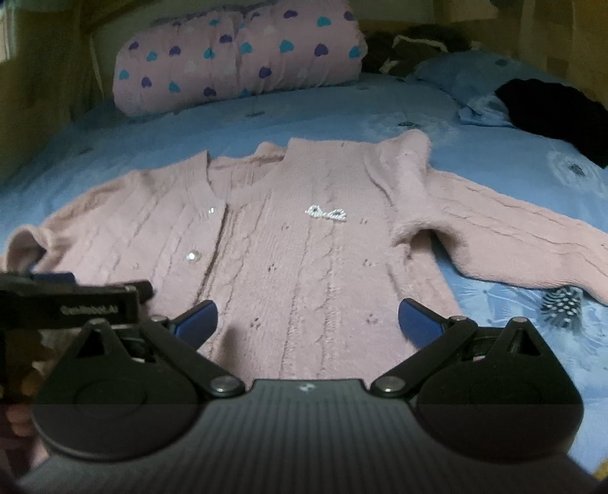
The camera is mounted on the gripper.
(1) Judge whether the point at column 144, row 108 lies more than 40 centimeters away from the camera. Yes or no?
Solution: yes
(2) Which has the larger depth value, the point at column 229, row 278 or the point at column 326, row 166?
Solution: the point at column 326, row 166
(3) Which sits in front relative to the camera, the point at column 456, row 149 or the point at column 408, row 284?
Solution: the point at column 408, row 284
